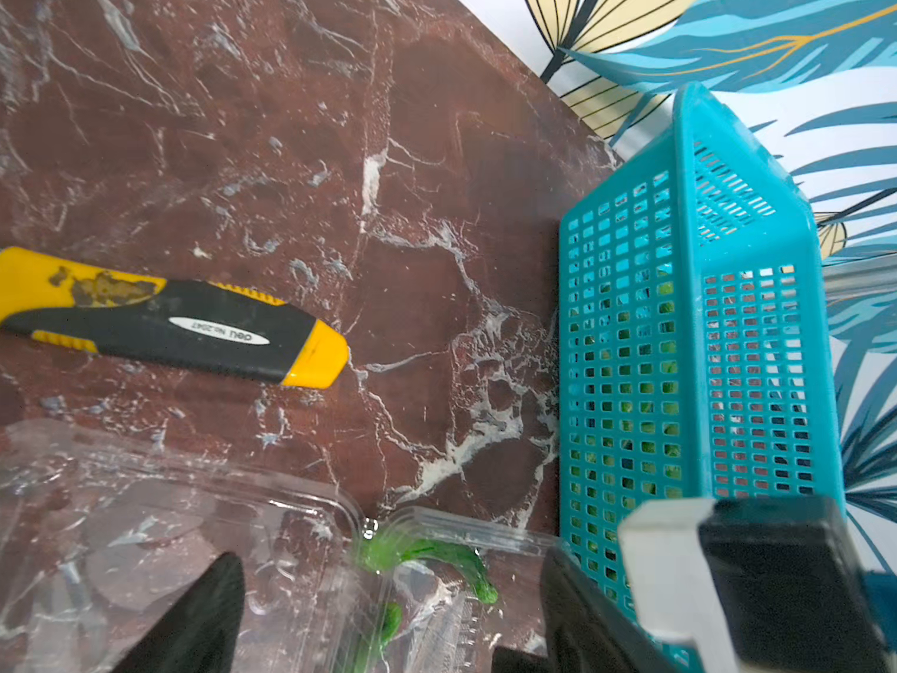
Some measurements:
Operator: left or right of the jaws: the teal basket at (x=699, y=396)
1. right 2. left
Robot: 1
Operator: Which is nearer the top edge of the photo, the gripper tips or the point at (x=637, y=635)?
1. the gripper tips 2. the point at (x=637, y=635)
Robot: 1
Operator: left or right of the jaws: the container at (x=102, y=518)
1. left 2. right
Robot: 1
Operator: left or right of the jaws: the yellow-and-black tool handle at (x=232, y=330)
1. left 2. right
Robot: 1
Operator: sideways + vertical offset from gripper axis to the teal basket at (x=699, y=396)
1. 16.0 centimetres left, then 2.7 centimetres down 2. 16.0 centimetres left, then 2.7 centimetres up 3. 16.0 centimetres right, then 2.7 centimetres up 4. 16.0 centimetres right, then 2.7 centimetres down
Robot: 4
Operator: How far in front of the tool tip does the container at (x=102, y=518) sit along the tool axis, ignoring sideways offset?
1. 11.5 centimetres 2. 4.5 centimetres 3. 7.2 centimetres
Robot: 2
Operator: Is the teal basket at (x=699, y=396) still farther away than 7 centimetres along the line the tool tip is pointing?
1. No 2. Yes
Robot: 2
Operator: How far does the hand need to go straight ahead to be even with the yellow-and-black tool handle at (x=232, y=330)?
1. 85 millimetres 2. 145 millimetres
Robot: 1
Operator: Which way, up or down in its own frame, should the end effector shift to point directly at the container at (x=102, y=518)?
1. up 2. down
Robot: 2
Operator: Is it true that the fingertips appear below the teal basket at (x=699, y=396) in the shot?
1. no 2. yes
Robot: 2
